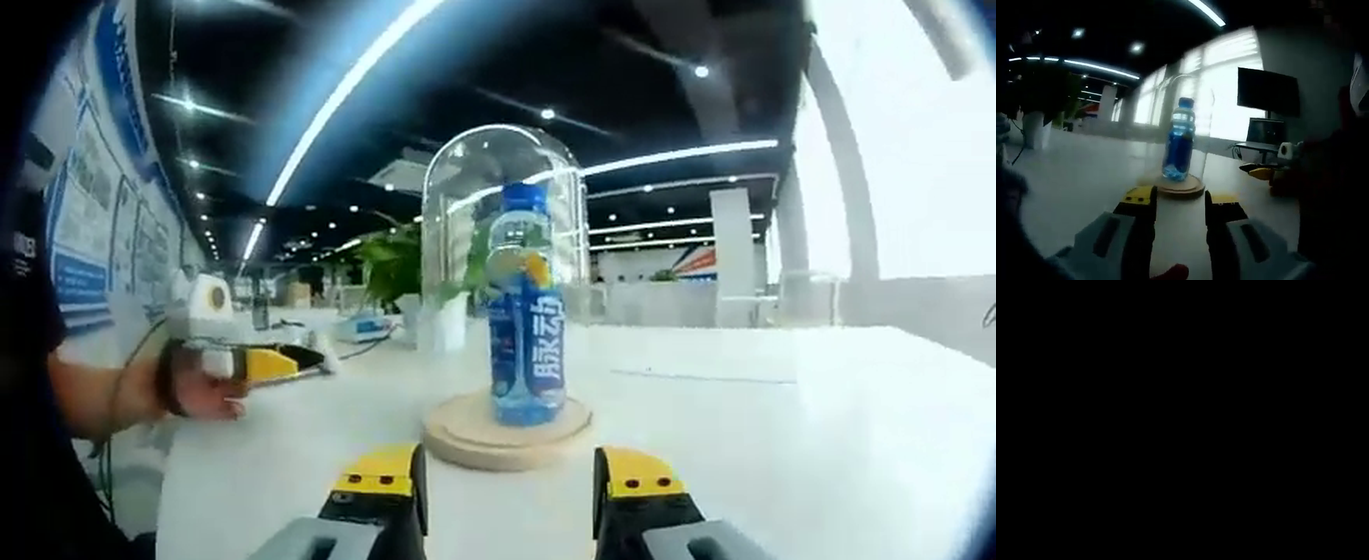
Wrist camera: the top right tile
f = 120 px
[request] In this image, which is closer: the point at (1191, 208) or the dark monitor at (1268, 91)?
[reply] The point at (1191, 208)
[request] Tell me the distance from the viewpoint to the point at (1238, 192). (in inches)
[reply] About 11.9 inches
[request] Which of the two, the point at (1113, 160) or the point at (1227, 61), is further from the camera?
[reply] The point at (1227, 61)
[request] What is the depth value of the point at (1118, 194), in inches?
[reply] About 7.8 inches
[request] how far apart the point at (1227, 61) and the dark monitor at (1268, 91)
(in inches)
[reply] About 41.1 inches
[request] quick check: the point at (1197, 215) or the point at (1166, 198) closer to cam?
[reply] The point at (1197, 215)
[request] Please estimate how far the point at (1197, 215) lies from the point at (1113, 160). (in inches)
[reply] About 15.1 inches
